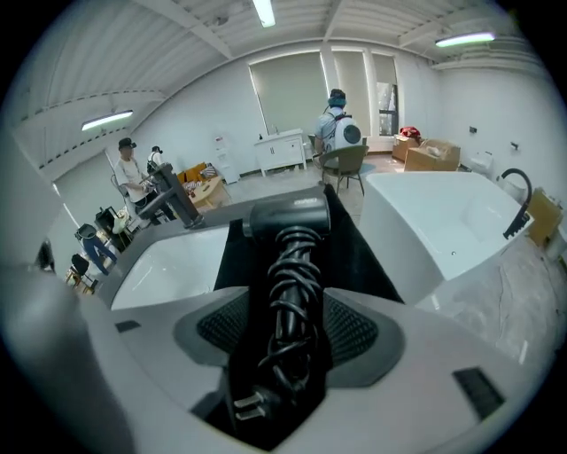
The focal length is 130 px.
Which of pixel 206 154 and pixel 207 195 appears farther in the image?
pixel 206 154

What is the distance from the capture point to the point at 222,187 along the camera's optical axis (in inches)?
85.72

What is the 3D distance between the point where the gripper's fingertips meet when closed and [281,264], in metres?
0.020

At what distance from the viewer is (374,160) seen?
252.5cm

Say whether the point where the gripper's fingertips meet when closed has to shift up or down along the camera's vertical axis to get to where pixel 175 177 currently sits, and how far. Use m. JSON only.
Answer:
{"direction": "up", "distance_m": 0.180}

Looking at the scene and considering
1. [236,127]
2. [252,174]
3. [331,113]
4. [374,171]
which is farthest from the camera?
[252,174]

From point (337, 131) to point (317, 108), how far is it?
2187 millimetres

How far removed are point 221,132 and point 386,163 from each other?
3807 millimetres

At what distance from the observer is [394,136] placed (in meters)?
2.179

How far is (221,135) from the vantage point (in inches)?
106.13

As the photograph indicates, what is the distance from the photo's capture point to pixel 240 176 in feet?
11.156

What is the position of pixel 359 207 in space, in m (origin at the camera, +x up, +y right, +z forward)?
(0.201, 0.896, 1.450)

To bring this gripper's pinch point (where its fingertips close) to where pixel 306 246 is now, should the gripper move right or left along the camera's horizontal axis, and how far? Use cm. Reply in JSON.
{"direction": "right", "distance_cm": 2.8}

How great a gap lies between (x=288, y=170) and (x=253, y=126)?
1.324 m

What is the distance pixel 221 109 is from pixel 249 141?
1.012 meters

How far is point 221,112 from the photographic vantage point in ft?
7.737

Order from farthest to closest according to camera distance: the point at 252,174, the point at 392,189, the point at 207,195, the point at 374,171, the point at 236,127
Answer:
the point at 252,174 > the point at 236,127 > the point at 374,171 > the point at 207,195 > the point at 392,189

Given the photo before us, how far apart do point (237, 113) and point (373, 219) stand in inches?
133.44

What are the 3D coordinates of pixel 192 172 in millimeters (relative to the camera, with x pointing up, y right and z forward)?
(1290, -2271, 2845)

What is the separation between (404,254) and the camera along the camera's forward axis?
44.0 centimetres

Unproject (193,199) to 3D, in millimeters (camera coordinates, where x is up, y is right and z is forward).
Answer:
(336, -1256, 1646)

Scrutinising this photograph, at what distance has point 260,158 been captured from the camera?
8.787ft

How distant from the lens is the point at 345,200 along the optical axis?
5.253 feet

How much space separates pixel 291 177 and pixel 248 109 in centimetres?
189.0

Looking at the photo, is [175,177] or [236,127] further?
[236,127]

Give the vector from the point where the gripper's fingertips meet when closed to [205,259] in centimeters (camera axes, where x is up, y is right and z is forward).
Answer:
(-5.0, -21.9, 24.4)

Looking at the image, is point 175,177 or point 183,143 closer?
point 175,177
